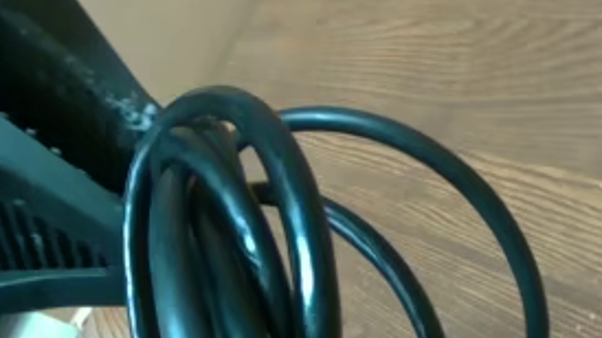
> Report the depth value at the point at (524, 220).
Around 49.3 cm.
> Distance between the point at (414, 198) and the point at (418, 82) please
The distance is about 12.8 cm.
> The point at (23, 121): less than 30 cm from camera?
Yes.
